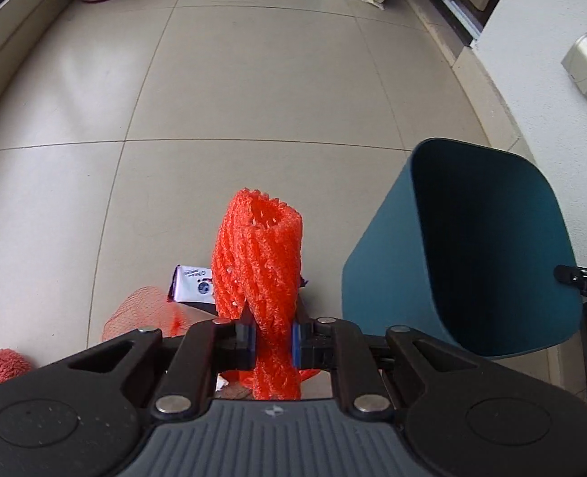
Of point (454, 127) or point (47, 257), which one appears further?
point (454, 127)

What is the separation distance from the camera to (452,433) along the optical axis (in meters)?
0.05

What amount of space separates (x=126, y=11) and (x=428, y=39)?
101.8cm

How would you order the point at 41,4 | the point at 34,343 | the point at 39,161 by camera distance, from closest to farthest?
the point at 34,343 < the point at 39,161 < the point at 41,4

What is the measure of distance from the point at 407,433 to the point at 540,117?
2.687 feet

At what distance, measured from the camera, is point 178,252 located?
53.5 cm

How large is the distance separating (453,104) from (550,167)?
33.8 centimetres

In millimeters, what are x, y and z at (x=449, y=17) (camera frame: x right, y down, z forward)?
(603, -820, 970)

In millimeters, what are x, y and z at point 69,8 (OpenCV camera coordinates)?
(-809, -835, 808)

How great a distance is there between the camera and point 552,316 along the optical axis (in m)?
0.31

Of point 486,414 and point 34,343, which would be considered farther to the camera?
point 34,343

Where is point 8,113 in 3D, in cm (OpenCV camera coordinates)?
(-73.9, -31.9, 59.7)

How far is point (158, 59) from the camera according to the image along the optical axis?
71.9cm

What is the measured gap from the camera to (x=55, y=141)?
1.917 feet

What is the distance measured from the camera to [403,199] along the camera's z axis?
299 millimetres

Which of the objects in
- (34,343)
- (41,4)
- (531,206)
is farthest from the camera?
(41,4)

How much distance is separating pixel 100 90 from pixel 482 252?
2.806 feet

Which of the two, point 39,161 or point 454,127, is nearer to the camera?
point 39,161

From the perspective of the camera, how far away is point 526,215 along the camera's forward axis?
0.36m

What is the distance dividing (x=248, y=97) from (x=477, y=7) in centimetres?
126.8

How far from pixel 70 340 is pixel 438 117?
3.057ft

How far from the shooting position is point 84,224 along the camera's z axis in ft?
1.73

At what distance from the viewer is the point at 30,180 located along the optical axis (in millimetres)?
540
